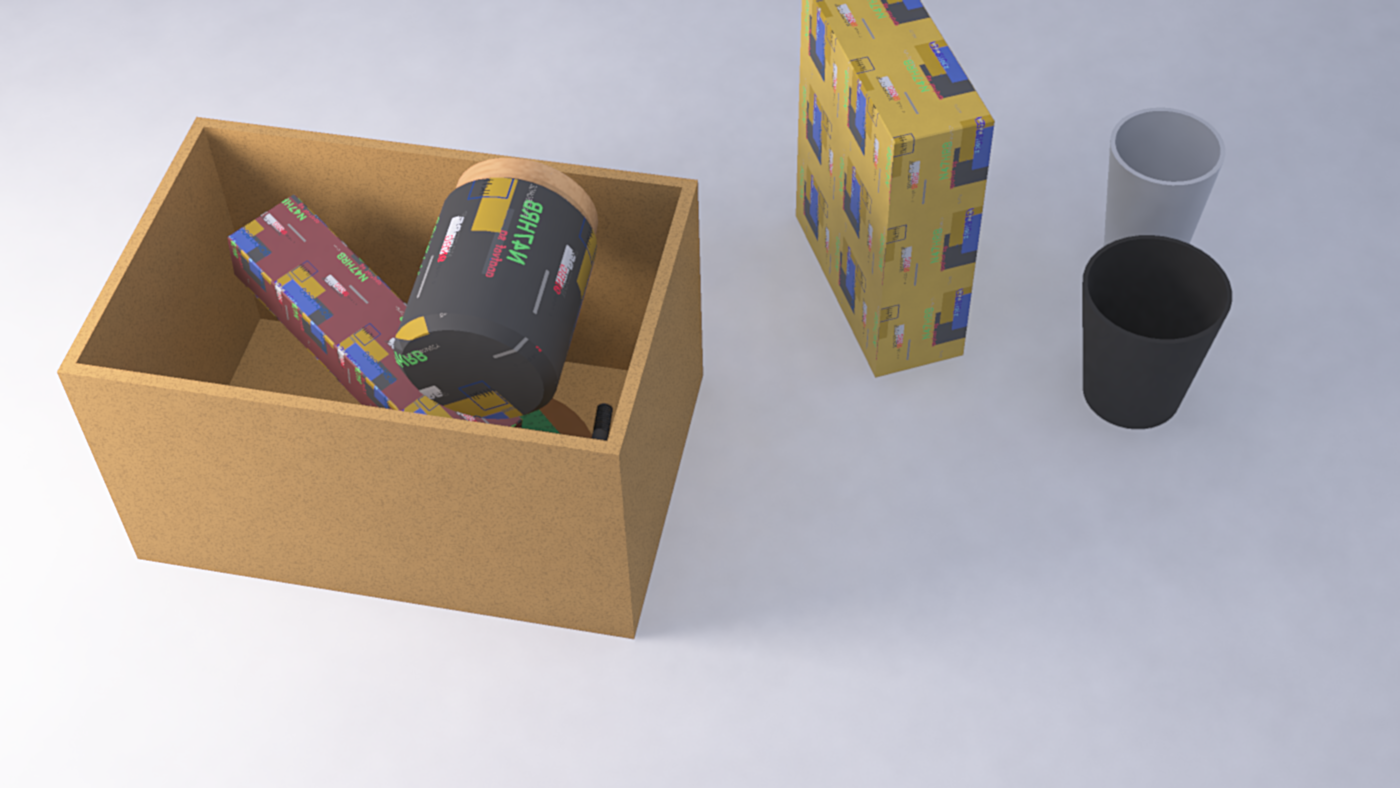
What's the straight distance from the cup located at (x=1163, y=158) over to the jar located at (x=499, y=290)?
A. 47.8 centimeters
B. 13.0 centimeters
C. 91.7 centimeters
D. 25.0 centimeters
A. 47.8 centimeters

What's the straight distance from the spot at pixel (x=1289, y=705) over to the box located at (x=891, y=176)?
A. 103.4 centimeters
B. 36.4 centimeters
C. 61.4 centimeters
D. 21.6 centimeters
B. 36.4 centimeters

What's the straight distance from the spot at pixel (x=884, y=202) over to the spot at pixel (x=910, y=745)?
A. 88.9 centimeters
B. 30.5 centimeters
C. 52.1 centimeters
B. 30.5 centimeters

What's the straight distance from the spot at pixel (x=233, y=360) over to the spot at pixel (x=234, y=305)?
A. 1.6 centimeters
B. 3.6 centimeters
B. 3.6 centimeters

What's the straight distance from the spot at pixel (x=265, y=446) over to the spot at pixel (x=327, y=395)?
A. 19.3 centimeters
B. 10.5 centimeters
A. 19.3 centimeters

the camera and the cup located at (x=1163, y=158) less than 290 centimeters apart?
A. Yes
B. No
A. Yes

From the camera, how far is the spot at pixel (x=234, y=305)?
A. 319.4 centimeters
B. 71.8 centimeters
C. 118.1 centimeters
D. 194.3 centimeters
C. 118.1 centimeters

